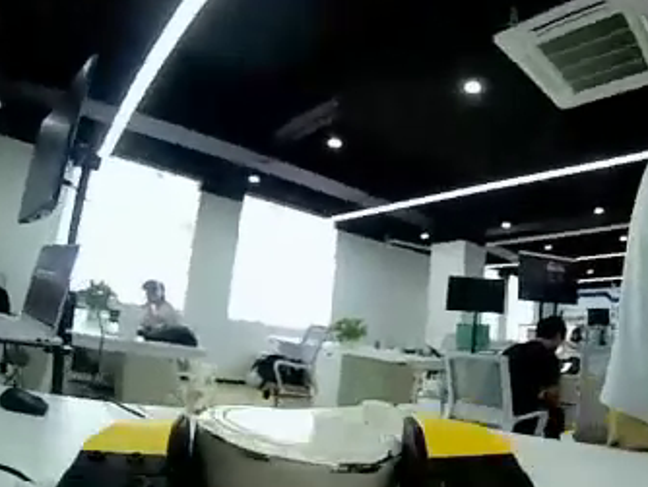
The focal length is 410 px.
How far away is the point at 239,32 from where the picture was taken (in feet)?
8.70

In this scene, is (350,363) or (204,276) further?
(204,276)

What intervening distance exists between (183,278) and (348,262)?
2303mm

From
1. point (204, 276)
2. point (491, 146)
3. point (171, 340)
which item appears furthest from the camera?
point (204, 276)

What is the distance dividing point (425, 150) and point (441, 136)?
12.13 inches

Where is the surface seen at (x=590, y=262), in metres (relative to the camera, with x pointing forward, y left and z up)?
(5.275, -4.075, -0.310)

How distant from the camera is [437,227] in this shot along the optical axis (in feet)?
18.73

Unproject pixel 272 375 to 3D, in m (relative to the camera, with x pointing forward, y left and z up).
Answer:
(2.861, 0.363, -0.964)

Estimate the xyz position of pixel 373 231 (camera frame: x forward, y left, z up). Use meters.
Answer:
(5.948, -0.724, 0.170)

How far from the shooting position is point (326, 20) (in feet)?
8.14

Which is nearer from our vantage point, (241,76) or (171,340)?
(171,340)

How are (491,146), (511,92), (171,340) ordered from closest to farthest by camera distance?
(171,340)
(511,92)
(491,146)

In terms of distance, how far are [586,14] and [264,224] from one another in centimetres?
436.2

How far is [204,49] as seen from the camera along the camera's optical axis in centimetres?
283.7

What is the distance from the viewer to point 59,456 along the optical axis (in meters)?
0.43

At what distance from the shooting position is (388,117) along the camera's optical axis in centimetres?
353.2

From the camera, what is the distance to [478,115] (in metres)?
3.27

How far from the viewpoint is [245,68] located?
120.37 inches

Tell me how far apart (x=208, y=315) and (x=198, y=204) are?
1.35m

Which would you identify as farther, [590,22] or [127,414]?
[590,22]

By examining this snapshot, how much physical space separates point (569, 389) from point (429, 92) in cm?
243.2

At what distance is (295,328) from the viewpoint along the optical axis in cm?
511.9

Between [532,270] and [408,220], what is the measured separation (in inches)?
112.16
